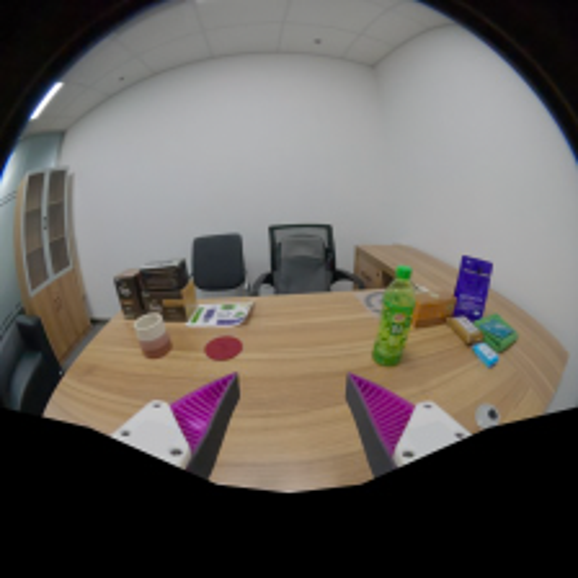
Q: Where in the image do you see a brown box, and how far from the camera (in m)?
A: [161, 287], 0.6 meters
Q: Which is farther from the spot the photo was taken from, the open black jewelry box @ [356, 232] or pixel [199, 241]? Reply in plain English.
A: I don't see an open black jewelry box.
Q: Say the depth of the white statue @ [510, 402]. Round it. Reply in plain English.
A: No white statue in view, so I can't say.
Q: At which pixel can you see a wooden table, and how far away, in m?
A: [290, 362], 0.4 meters
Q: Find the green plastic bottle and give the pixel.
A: [396, 321]
